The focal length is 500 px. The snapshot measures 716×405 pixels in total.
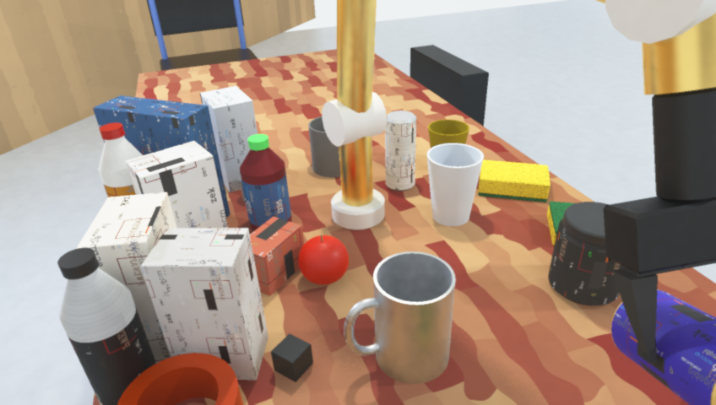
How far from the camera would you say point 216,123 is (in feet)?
2.735

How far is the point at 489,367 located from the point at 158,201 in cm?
41.0

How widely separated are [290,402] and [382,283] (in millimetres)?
157

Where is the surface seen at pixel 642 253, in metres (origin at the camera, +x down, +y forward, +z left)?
(0.036, 0.345, -0.198)

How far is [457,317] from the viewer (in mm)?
614

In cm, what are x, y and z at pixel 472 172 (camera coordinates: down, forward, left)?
(-4.4, 72.8, -16.8)

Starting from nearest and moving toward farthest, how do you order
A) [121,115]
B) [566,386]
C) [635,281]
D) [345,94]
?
[635,281] < [566,386] < [345,94] < [121,115]

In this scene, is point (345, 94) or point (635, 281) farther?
point (345, 94)

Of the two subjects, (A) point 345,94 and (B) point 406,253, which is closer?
(B) point 406,253

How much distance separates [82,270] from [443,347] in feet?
1.166

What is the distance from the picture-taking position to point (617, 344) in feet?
1.429

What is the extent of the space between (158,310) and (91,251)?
9.0cm

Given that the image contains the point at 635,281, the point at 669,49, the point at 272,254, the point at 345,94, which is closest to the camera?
the point at 669,49

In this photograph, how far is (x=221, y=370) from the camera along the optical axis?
0.498m

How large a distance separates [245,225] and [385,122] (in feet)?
0.935

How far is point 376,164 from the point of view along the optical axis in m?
0.979

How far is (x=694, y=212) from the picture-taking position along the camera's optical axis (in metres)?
0.343

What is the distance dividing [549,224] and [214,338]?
1.726ft

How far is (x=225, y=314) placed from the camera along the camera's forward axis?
494 mm

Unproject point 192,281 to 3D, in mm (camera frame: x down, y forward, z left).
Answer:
(75, 474, 158)

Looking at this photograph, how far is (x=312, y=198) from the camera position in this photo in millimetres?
874

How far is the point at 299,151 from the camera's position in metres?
1.043

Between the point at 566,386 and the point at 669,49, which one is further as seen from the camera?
the point at 566,386
